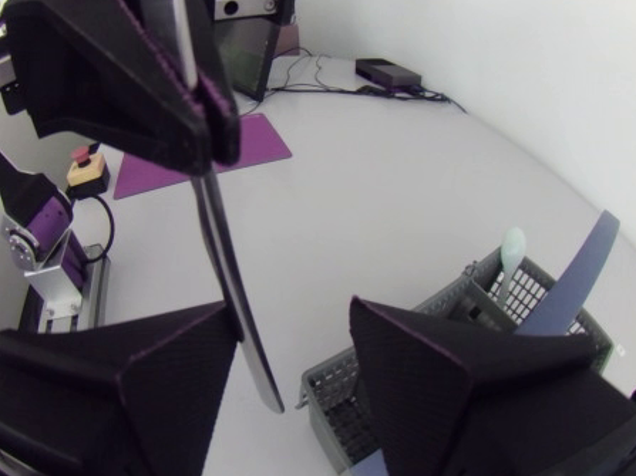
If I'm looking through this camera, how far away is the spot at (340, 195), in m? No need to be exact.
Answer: 0.51
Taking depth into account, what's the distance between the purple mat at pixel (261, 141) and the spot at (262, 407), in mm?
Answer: 523
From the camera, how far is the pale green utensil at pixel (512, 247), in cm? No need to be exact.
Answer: 25
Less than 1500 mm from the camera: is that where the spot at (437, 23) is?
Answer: yes
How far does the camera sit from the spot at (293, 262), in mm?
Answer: 408
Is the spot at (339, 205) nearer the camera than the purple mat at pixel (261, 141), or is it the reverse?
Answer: spot at (339, 205)
